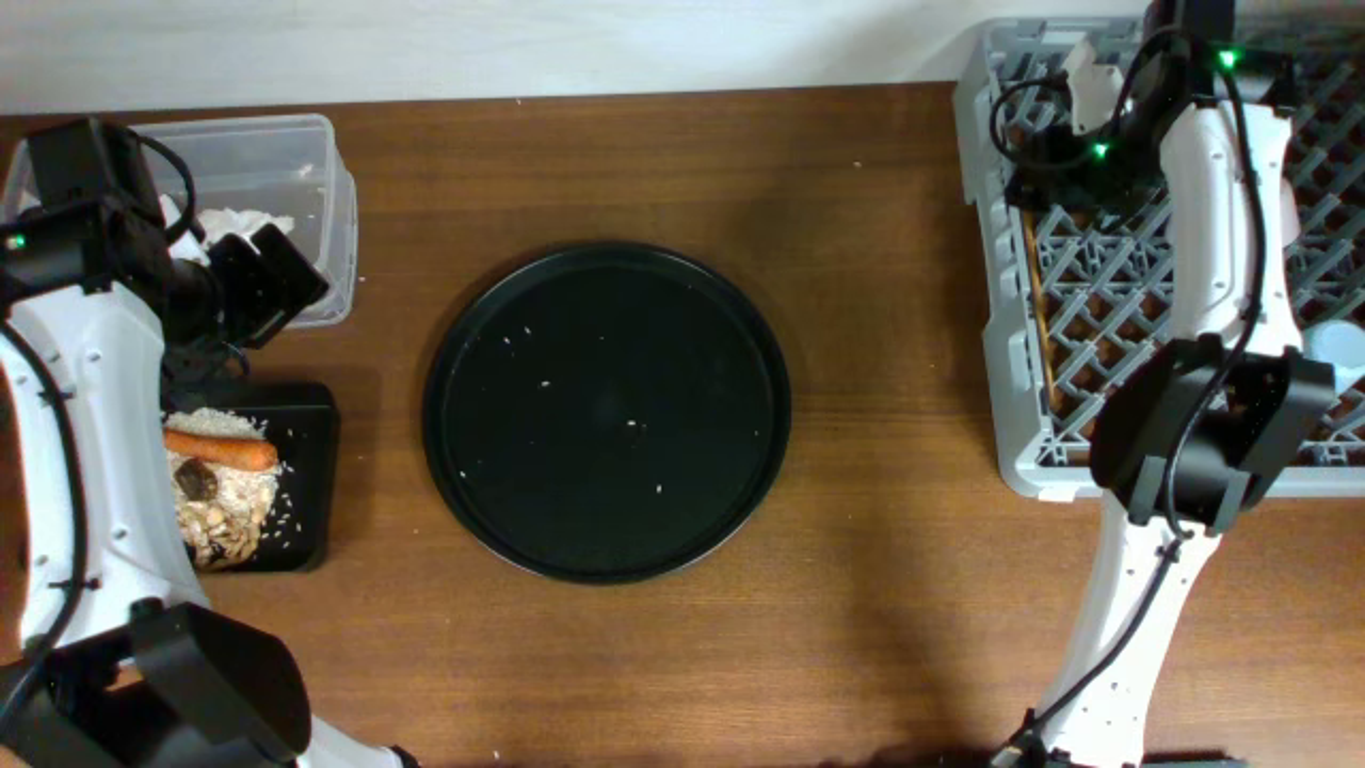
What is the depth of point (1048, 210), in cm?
82.7
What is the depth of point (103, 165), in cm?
56.6
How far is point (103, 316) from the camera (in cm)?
47.7
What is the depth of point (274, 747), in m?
0.460
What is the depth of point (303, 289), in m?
0.693
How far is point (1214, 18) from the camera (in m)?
0.701
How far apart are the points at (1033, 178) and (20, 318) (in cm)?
72.5
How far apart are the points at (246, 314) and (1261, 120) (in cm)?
68.1
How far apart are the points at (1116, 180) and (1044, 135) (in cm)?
7.1
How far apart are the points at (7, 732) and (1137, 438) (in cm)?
59.2
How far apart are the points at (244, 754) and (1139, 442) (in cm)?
51.5
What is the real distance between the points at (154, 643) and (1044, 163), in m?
0.733
